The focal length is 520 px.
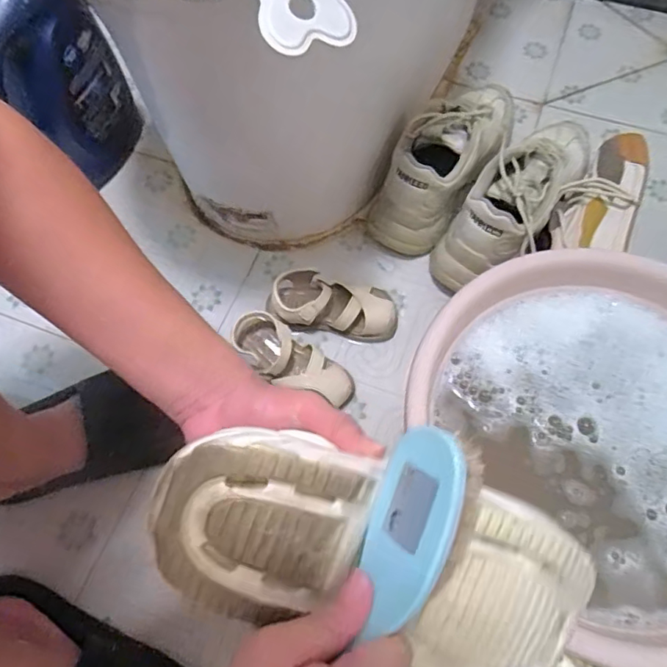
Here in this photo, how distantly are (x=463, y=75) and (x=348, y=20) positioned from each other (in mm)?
576

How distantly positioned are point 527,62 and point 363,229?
1.395 ft

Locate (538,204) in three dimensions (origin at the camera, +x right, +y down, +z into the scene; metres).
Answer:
(0.238, -0.149, 0.604)

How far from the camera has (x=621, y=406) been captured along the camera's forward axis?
0.493m

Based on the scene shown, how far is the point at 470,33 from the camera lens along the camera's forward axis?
874 mm

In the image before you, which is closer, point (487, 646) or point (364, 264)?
point (487, 646)

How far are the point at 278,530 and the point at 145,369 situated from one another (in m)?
0.147

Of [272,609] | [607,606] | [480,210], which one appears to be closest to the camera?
[272,609]

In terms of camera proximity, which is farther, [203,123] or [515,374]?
[203,123]

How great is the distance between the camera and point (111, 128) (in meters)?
0.711

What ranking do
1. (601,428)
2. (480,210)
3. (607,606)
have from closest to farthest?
(607,606)
(601,428)
(480,210)

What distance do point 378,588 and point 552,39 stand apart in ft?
2.992

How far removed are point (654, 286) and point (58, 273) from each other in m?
0.528

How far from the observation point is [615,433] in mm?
483

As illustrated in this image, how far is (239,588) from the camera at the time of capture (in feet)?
0.911

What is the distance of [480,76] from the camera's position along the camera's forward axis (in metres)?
0.809

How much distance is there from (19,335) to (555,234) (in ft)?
2.163

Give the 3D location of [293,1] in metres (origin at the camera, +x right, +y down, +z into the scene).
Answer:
(-0.024, -0.203, 0.319)

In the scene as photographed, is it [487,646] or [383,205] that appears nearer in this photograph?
[487,646]

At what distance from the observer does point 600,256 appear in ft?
1.690

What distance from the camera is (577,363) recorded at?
20.00 inches

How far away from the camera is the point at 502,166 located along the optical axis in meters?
0.614

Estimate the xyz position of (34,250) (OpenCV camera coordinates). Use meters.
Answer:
(-0.178, -0.049, 0.310)
